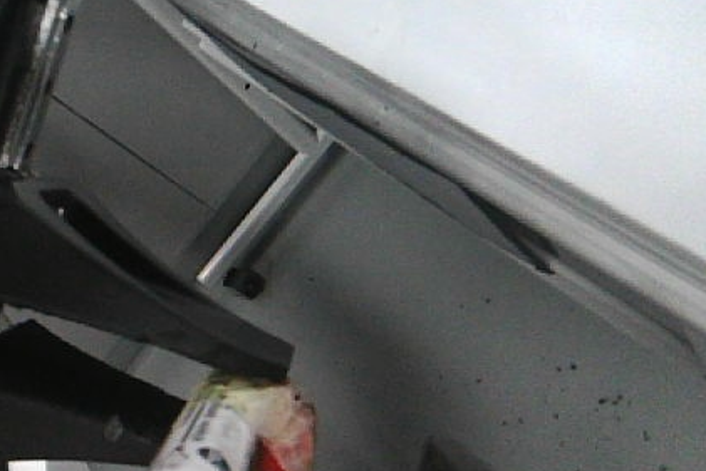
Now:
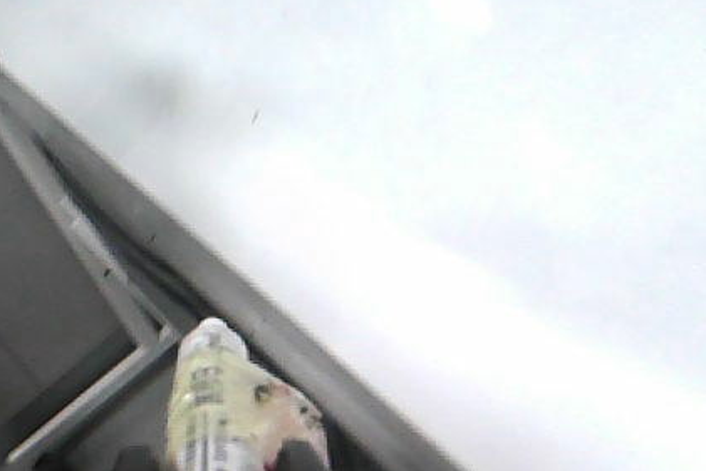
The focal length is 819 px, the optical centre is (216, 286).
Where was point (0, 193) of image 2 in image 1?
[123, 23]
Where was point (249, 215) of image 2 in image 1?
out of view
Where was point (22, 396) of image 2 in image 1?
[197, 221]
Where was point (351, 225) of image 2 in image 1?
out of view
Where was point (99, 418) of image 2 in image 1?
[276, 226]
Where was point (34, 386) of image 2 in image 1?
[206, 209]
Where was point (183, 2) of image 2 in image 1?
out of view
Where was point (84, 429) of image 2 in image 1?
[264, 240]
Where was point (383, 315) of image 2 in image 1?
[514, 64]
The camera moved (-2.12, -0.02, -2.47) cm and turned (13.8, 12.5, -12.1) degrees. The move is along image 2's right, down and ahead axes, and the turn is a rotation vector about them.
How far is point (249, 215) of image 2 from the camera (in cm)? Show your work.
Same point in image 1: out of view, so can't triangulate
Depth ≈ 34.5 cm
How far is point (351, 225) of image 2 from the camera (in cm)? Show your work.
Same point in image 1: out of view, so can't triangulate
Depth ≈ 29.7 cm
